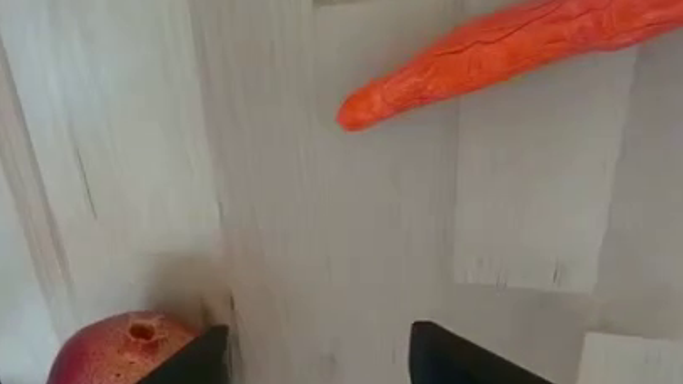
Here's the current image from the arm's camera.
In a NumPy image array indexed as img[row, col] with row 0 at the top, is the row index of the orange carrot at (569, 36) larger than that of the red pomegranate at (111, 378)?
No
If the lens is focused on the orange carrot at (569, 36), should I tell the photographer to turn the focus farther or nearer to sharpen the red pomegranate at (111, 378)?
Farther
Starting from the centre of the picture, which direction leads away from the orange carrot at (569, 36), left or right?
Left
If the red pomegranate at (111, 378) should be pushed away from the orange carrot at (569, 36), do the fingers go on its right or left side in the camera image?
Right
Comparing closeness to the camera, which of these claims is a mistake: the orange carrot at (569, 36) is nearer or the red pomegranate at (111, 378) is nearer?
The red pomegranate is nearer
